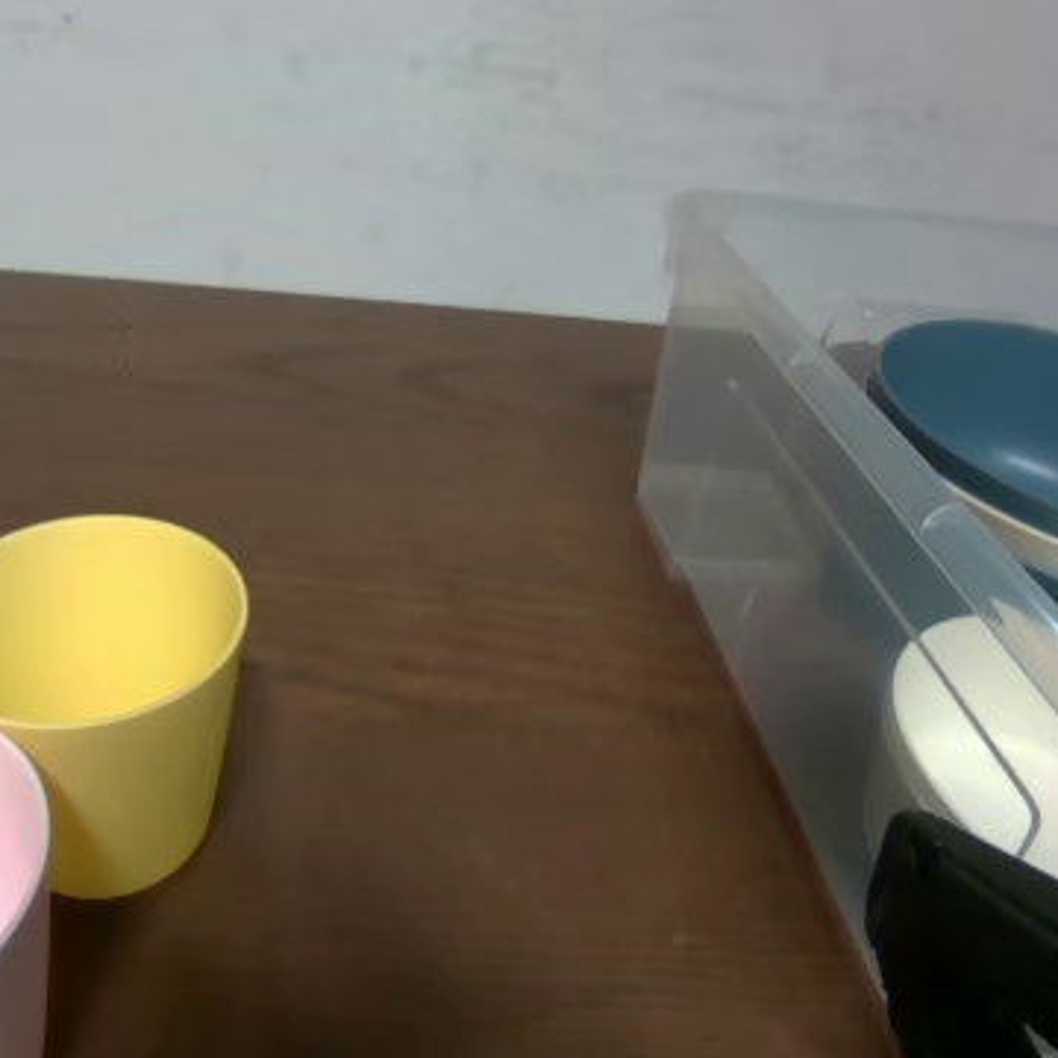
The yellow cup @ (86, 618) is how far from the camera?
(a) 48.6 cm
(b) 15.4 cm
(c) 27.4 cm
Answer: c
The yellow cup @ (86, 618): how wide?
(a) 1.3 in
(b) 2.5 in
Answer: b
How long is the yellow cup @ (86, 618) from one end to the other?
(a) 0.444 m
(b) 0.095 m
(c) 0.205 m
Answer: b
